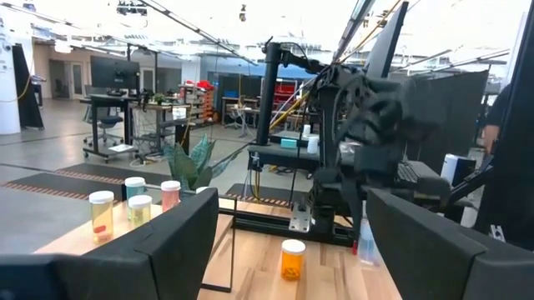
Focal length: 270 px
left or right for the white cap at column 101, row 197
left

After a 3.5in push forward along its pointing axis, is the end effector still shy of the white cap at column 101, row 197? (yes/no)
yes

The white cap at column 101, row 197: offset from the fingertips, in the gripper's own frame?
8.8in to the left, 4.4in down, 7.9in forward

